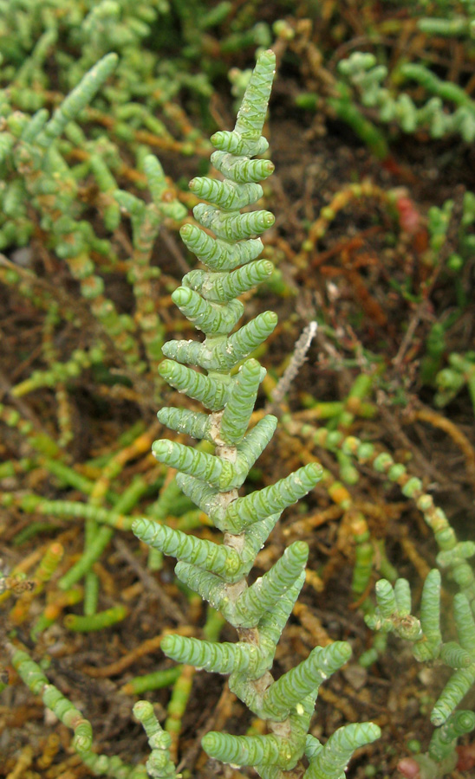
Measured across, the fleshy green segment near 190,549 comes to 0.003 m.
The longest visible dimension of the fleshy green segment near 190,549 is 0.015 m.
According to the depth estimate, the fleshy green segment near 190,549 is 0.128 m from the camera.
